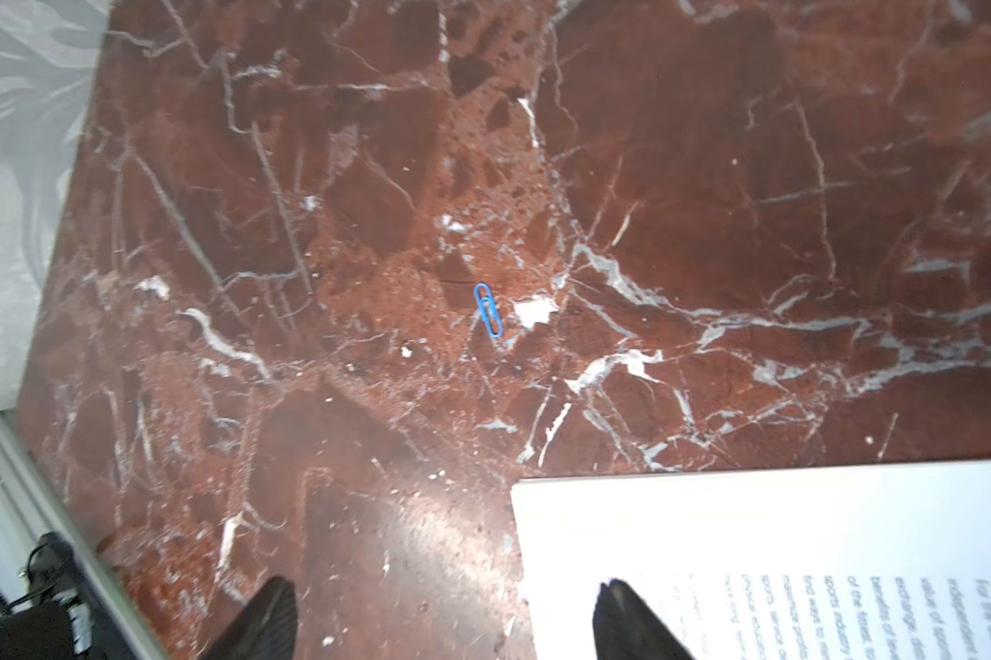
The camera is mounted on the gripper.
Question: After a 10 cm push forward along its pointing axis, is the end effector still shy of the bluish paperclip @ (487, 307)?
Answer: yep

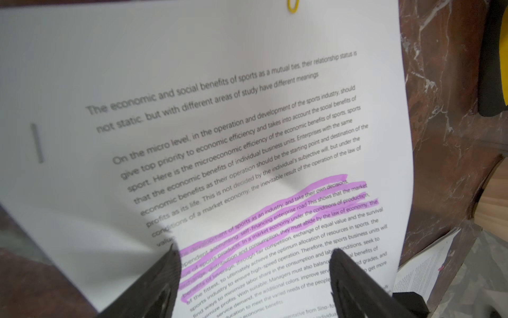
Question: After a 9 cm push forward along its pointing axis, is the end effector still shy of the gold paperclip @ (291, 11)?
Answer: nope

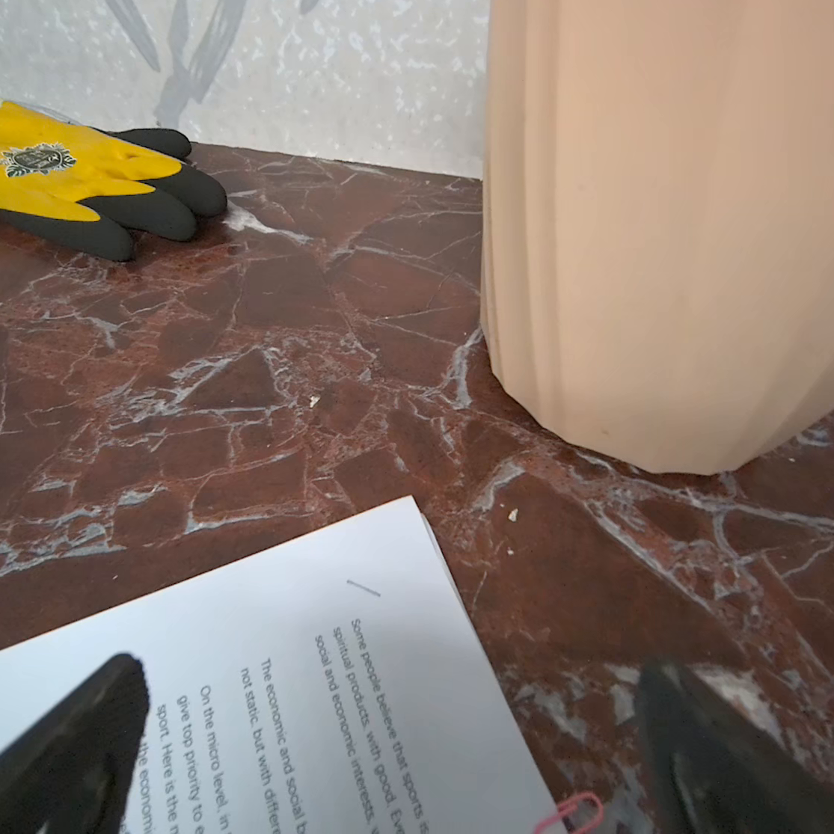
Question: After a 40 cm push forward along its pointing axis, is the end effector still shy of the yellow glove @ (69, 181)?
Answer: nope

